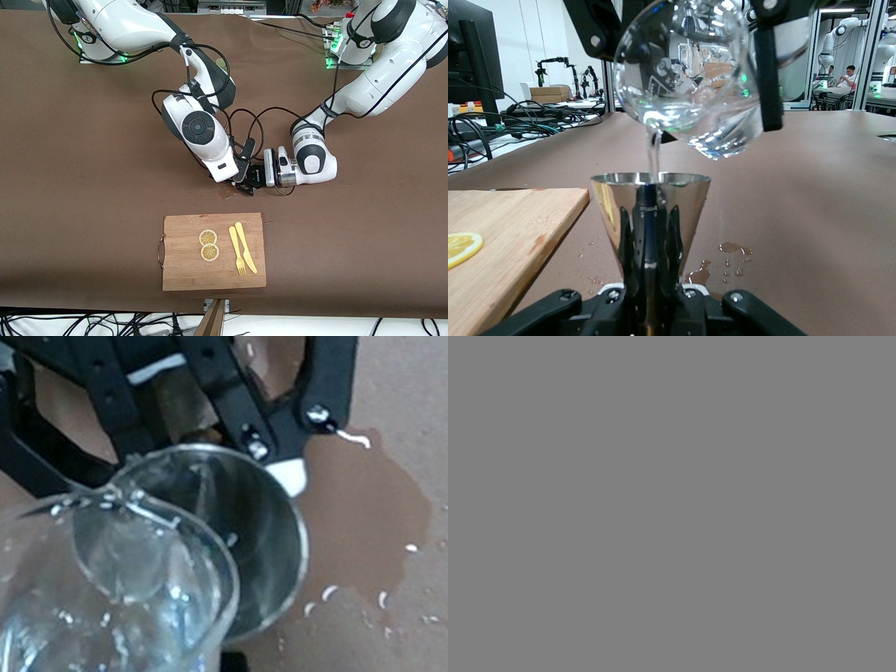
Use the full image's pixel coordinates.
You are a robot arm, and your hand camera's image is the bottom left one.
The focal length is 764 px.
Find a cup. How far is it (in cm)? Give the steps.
Location: (242, 531)
Edge pixels: (173, 446), (288, 608)
Size in the image = √((288 - 173)² + (608 - 446)²) = 199 px
Real size ≈ 4.6 cm
Depth = focal length · real size / size in the image = 764 · 4.6 / 199 = 17.7 cm
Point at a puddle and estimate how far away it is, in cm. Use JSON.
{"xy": [378, 512], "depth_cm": 27.0}
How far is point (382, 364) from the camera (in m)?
0.268
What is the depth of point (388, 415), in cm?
26.8
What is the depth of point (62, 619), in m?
0.142
